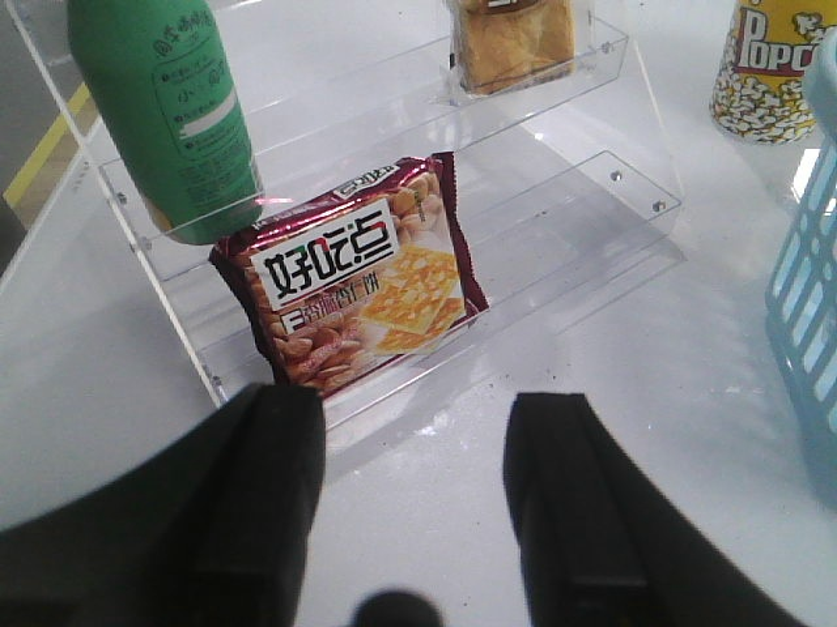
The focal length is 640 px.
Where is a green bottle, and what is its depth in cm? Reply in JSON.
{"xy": [149, 55], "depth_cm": 28.2}
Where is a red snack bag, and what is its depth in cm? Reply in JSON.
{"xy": [349, 281], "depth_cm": 35.8}
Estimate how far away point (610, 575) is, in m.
0.073
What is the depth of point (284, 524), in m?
0.080
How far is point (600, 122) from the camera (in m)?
0.595
